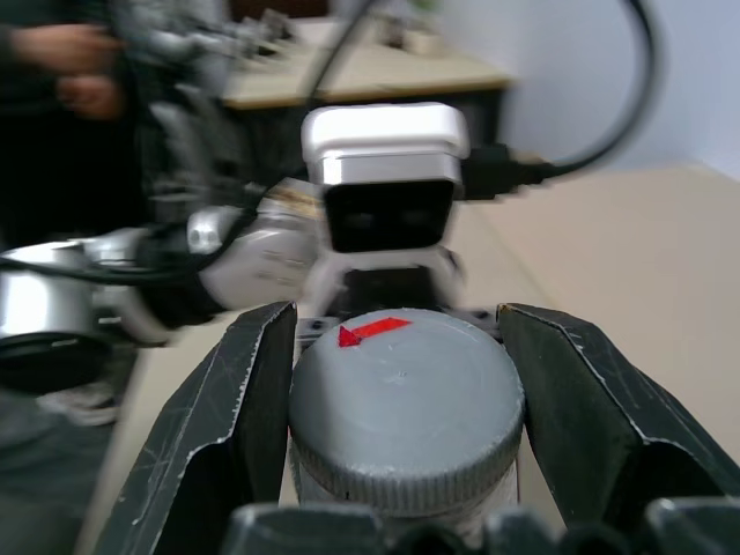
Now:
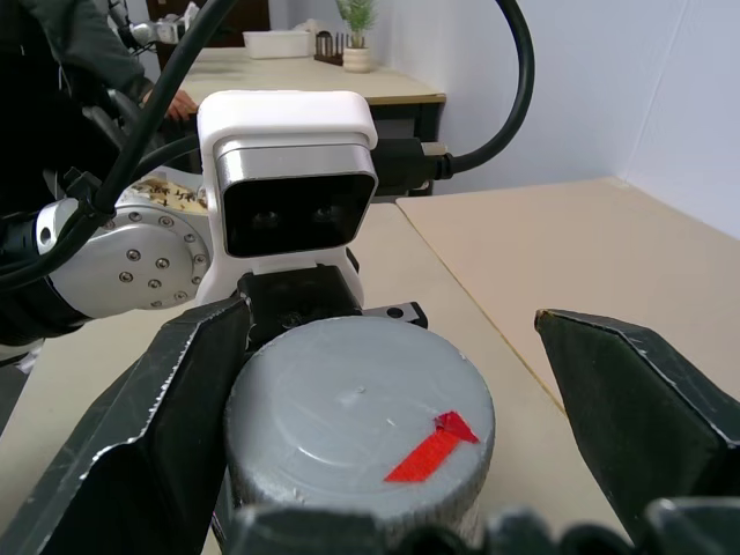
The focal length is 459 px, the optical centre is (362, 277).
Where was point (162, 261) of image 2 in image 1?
[291, 261]
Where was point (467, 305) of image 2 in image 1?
[547, 303]
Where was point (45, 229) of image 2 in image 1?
[195, 232]
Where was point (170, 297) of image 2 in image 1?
[295, 297]
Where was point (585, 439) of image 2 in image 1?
on the gripper
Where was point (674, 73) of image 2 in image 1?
out of view
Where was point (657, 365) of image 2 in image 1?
on the gripper
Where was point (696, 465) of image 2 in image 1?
on the gripper
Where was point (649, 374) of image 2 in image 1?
on the gripper
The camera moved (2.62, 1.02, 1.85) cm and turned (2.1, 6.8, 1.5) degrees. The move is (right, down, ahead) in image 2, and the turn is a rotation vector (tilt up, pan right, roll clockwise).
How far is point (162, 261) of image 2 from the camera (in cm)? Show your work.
Same point in image 1: (291, 261)
Lens distortion: small
With the camera's turn undone = (291, 261) rotated by (-2.1, -6.8, -1.5) degrees = (234, 280)
Disparity in x = 234 − 162 = 72 px
Pixels from centre = 234 − 362 = -128 px
Depth = (focal length × move right − pixels from centre × move ahead) ÷ disparity = (459 × 2.62 − (-128) × 1.85) ÷ 72 = (1202.58 − (-236.8)) ÷ 72 = 1439.38 ÷ 72 = 20.0 cm
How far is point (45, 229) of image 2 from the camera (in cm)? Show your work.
Same point in image 1: (195, 232)
Lens distortion: small
With the camera's turn undone = (195, 232) rotated by (-2.1, -6.8, -1.5) degrees = (130, 252)
Disparity in x = 130 − 45 = 85 px
Pixels from centre = 130 − 362 = -232 px
Depth = (focal length × move right − pixels from centre × move ahead) ÷ disparity = (459 × 2.62 − (-232) × 1.85) ÷ 85 = (1202.58 − (-429.2)) ÷ 85 = 1631.78 ÷ 85 = 19.2 cm
